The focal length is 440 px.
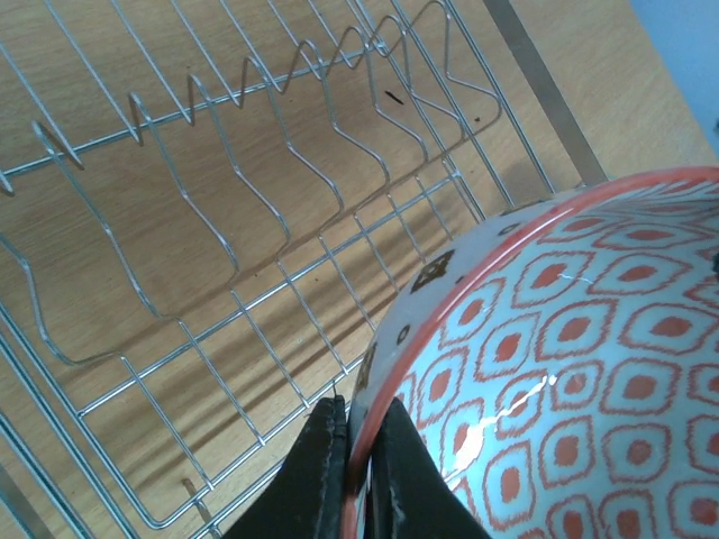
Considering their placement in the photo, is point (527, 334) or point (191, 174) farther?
point (191, 174)

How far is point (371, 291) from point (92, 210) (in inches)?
6.75

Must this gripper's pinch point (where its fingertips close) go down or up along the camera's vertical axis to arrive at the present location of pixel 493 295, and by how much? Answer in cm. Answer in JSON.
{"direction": "up", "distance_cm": 2.6}

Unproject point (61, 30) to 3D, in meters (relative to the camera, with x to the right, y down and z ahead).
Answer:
(-0.163, -0.130, 0.241)

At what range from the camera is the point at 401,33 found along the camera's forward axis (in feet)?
1.192

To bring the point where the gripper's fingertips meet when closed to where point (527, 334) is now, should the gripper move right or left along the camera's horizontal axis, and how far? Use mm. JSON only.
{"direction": "right", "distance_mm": 50}

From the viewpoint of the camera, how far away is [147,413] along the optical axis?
8.81 inches

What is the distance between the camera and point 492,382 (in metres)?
0.131

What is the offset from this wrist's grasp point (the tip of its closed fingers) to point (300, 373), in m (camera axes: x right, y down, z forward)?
(-0.034, 0.031, 0.171)

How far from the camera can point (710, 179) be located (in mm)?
87

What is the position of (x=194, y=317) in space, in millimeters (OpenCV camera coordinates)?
(-90, 28, 244)

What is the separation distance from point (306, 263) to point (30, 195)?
150 millimetres

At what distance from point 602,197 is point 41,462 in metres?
0.246

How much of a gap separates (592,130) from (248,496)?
1.579ft

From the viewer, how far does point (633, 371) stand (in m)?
0.134

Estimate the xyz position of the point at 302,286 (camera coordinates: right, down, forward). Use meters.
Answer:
(-0.033, 0.013, 0.278)

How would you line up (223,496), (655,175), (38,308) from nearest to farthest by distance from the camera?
1. (655,175)
2. (38,308)
3. (223,496)

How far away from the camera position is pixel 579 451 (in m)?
0.137

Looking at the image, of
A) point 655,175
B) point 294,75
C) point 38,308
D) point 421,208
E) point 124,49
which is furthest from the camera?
point 421,208

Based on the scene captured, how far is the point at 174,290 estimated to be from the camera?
0.242 metres

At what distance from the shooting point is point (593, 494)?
0.136 meters

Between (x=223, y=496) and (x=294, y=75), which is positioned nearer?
(x=223, y=496)

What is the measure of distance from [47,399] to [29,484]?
0.120 feet

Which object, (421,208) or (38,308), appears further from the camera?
(421,208)

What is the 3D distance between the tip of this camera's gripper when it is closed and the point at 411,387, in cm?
2.4

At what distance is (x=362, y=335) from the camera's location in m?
0.291

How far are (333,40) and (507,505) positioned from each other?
319 mm
